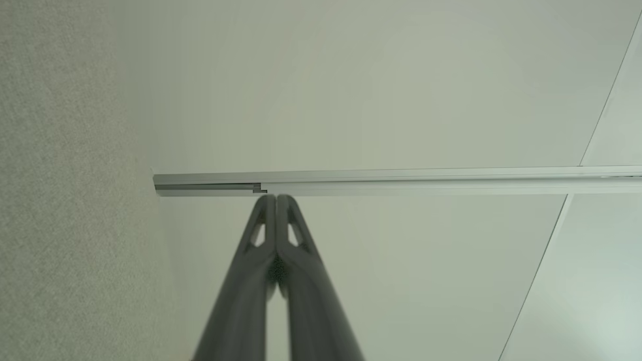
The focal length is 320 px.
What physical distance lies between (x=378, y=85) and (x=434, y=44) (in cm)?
13.0

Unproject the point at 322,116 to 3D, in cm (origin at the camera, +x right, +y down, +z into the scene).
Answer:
(0.4, -13.8, 69.6)

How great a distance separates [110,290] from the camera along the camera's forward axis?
269mm

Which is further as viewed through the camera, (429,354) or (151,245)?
(429,354)

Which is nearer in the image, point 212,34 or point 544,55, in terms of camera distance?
point 212,34

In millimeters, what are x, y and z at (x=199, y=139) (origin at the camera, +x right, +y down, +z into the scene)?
(-264, -91, 679)

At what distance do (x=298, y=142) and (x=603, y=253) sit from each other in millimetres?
900

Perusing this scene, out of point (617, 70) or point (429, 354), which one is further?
point (429, 354)

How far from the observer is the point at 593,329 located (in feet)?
3.547

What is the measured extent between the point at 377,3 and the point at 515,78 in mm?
341

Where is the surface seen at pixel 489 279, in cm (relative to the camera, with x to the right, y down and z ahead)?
(47.6, 28.2, 96.2)

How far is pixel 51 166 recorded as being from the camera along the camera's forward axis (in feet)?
0.658

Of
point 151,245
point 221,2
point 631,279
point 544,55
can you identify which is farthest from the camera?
point 631,279

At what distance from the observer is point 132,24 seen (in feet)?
1.836

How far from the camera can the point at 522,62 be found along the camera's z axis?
0.705 metres

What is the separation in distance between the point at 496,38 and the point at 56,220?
77.7 cm

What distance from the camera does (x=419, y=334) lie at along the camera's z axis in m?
1.045

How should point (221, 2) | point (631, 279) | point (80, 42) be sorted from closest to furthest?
1. point (80, 42)
2. point (221, 2)
3. point (631, 279)

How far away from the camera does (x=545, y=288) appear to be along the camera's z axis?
977 mm

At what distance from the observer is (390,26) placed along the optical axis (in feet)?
2.081

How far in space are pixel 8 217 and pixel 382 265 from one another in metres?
0.844

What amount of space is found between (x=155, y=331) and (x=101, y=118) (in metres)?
0.265

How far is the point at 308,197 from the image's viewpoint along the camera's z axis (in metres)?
0.782
